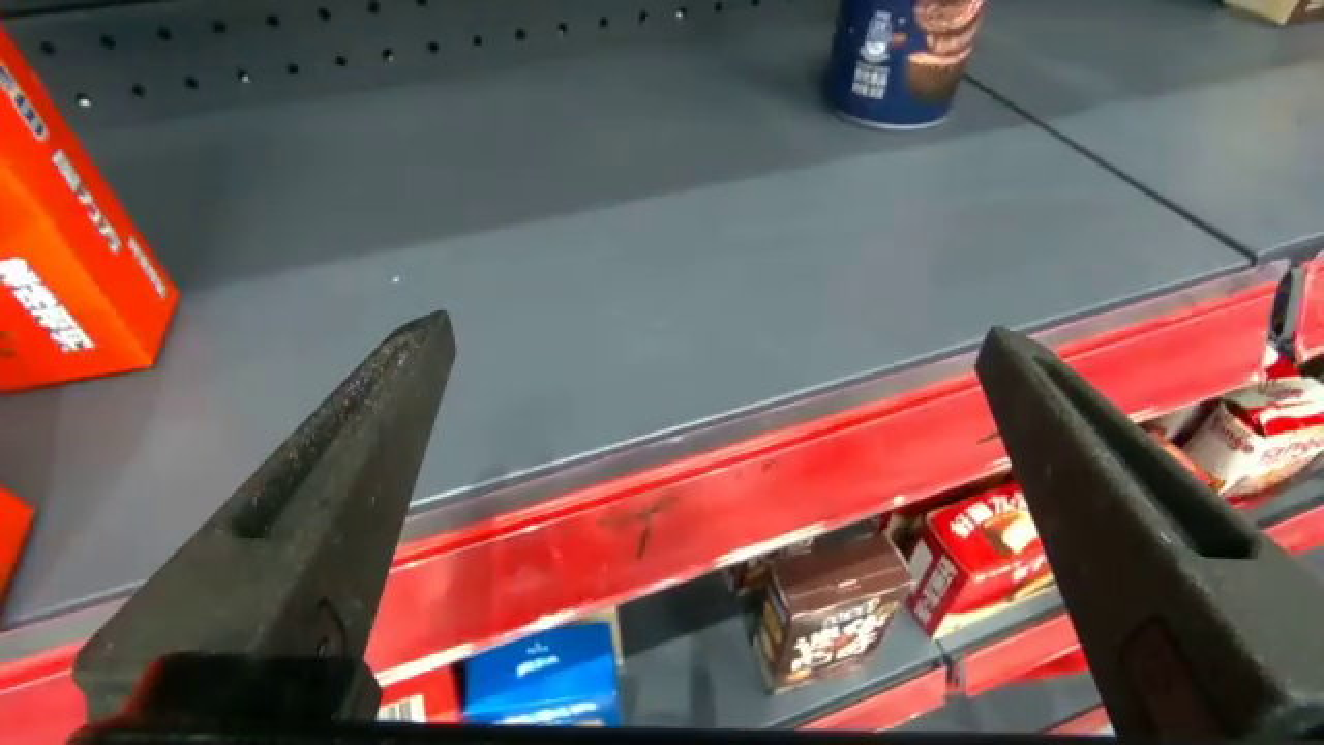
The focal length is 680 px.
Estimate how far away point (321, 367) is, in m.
0.222
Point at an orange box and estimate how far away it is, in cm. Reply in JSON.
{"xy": [89, 296], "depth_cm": 19.8}
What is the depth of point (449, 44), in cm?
38.7
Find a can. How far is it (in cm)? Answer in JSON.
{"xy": [903, 40], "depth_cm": 30.4}
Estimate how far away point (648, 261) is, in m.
0.261
